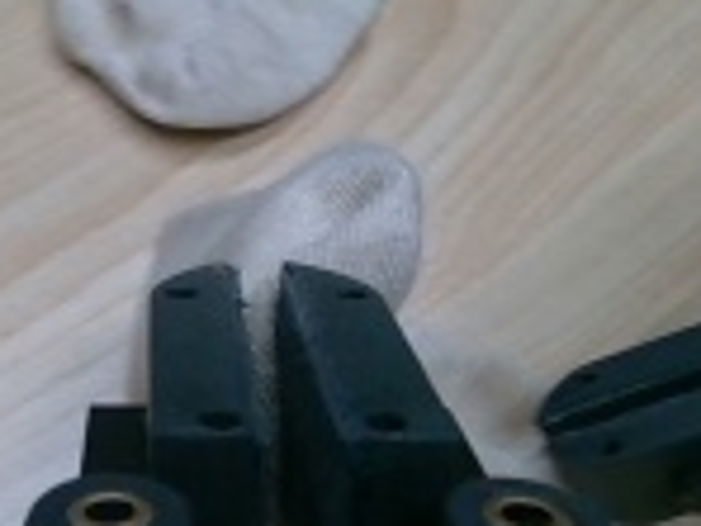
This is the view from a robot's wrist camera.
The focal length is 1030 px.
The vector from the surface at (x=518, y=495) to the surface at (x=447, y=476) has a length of 0.6 centimetres.
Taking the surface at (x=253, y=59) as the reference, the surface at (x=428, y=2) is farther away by 5.0 centimetres.
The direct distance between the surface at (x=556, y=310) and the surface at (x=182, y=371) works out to 16.5 centimetres.
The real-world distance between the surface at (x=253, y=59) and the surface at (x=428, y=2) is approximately 7.3 centimetres.
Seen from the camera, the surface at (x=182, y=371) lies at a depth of 8.7 centimetres.
